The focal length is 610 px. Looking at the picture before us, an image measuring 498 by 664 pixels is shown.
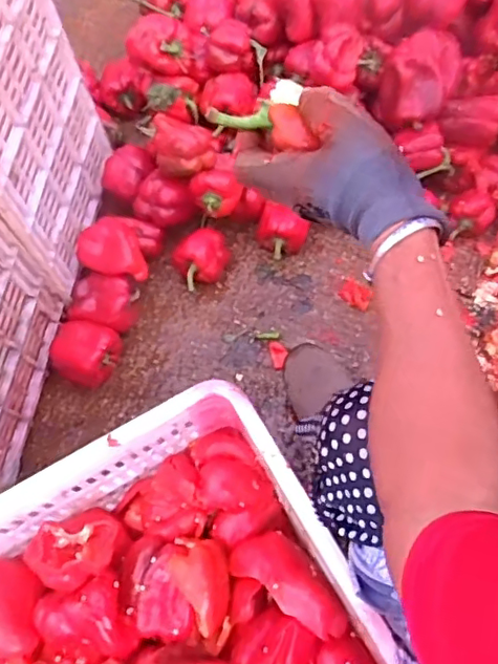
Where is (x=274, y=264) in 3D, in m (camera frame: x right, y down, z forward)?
(0.042, -0.109, 1.004)

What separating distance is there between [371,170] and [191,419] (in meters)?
0.35

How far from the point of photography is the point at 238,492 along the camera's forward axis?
0.64 meters

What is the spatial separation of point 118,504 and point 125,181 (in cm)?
53.0

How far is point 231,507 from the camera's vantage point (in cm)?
64.0

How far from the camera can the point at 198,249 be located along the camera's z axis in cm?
94.9

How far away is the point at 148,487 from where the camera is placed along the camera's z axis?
2.230 ft

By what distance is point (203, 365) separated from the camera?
945mm

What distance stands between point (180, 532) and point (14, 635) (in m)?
0.18

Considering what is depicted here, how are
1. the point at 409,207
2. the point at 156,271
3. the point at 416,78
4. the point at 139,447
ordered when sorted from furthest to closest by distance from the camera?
the point at 156,271
the point at 416,78
the point at 139,447
the point at 409,207

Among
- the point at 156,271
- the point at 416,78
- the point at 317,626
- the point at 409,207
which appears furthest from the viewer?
the point at 156,271

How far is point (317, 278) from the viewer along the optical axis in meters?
0.98

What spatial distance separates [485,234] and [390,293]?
2.222 ft

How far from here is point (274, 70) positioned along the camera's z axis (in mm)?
1039

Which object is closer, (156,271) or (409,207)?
(409,207)

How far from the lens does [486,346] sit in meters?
0.92

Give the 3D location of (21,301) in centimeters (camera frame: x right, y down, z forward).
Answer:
(-30.6, -4.0, 82.8)

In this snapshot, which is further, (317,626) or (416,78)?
(416,78)

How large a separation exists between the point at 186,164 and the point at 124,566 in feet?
1.91

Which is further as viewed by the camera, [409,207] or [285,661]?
[285,661]

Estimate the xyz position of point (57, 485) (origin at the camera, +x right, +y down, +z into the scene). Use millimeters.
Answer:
(-192, 154, 613)

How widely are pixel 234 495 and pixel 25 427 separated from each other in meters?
0.38

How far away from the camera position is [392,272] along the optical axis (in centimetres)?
38.0
